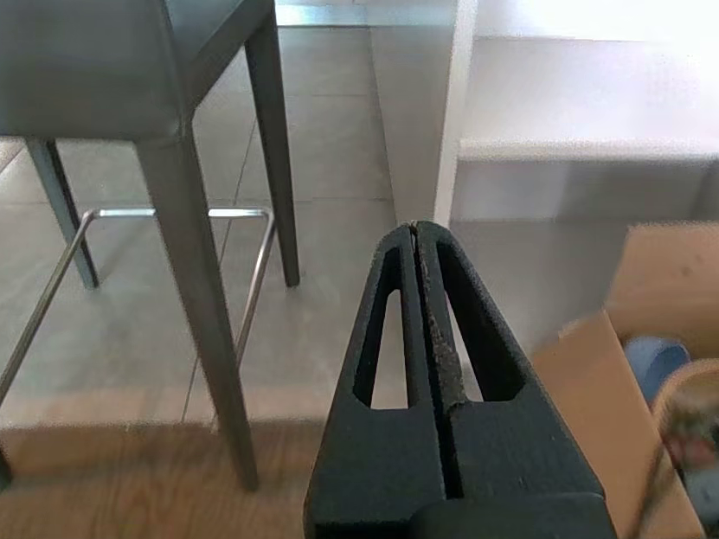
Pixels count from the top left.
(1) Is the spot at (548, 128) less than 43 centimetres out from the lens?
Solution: no
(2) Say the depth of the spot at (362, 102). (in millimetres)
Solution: 1718 millimetres
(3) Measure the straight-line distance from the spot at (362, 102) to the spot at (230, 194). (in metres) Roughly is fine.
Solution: 0.59 metres
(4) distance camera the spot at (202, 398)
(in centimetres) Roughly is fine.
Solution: 91 centimetres
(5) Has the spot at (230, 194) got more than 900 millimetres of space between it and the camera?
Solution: yes
